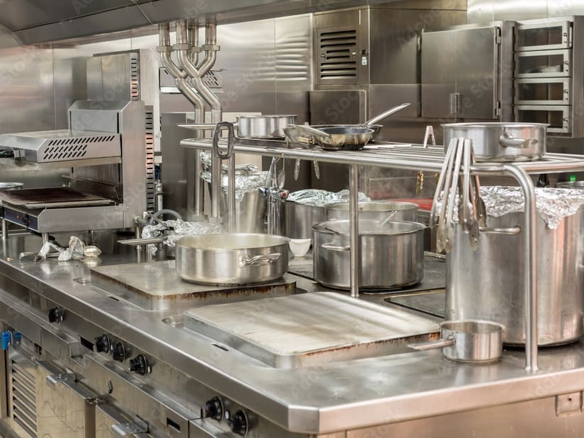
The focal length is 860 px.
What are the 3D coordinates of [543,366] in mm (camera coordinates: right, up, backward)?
(530, -312, -1822)

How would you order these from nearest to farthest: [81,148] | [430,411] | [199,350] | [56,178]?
[430,411] < [199,350] < [81,148] < [56,178]

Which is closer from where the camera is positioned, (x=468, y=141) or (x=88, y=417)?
(x=468, y=141)

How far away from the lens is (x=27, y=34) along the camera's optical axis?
15.9 feet

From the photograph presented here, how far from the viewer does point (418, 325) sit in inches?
83.5

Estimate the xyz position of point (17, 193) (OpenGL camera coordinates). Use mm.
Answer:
(-1303, 121, -4046)

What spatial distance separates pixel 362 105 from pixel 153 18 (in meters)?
2.37

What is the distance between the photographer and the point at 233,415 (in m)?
1.87

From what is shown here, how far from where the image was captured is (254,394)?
1.73 meters

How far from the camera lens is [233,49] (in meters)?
5.64

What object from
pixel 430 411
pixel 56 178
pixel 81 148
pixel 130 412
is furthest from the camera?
pixel 56 178

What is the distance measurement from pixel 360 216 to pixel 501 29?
2.71 m

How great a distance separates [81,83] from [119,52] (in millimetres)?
1145

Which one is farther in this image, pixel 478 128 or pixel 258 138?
pixel 258 138

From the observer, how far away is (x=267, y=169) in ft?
16.4

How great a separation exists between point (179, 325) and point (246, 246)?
0.54 metres

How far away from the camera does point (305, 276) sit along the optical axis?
2.90m

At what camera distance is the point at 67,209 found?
3607mm

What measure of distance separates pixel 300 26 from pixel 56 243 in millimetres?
2750

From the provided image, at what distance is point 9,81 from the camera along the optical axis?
499 cm

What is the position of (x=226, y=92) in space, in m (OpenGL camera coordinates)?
(-0.43, 0.83, -5.61)

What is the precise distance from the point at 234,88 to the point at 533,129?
4.01 meters
